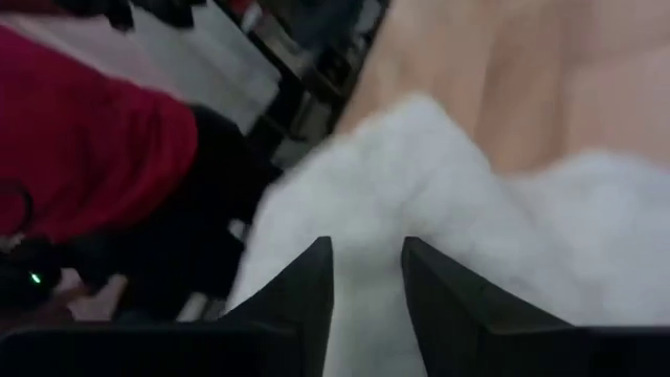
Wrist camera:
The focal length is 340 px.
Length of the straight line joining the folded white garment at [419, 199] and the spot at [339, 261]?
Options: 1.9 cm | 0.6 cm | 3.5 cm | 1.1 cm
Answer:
3.5 cm
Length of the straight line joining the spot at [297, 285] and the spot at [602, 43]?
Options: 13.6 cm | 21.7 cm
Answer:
21.7 cm
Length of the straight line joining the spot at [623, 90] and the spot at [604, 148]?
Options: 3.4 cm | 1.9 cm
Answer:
3.4 cm
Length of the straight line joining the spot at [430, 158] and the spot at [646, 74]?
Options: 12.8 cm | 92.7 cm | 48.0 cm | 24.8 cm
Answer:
12.8 cm
